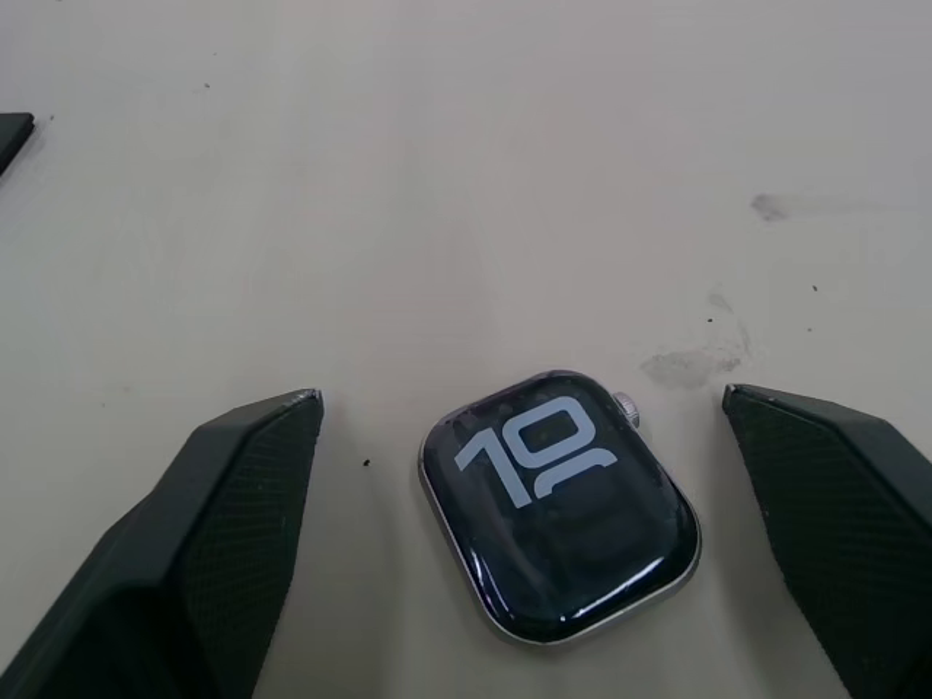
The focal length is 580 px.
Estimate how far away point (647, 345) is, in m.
0.11
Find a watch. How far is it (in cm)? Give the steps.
Position in the image: (557, 503)
Edge pixels: (501, 390), (617, 616)
Size in pixels = sqrt((617 - 501)^2 + (616 - 390)^2) = 254 px
Physical size ≈ 3.8 cm
Distance = focal length * physical size / size in pixels = 580 * 3.8 / 254 = 8.7 cm
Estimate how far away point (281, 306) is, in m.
0.12
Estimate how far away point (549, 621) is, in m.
0.08
